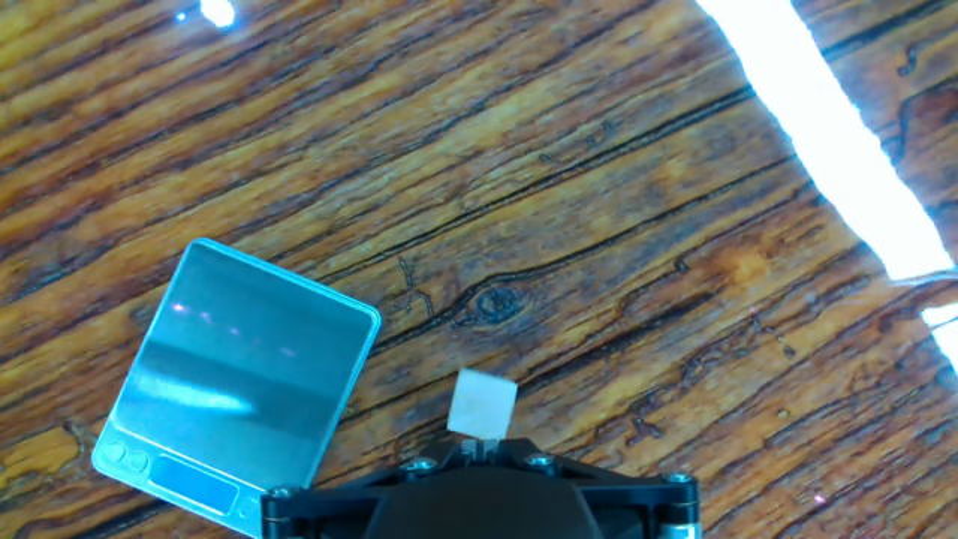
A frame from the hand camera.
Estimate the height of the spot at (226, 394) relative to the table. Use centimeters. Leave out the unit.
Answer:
1.6
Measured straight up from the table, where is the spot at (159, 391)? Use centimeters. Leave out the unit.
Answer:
1.8
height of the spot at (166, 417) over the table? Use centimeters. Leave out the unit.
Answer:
1.8
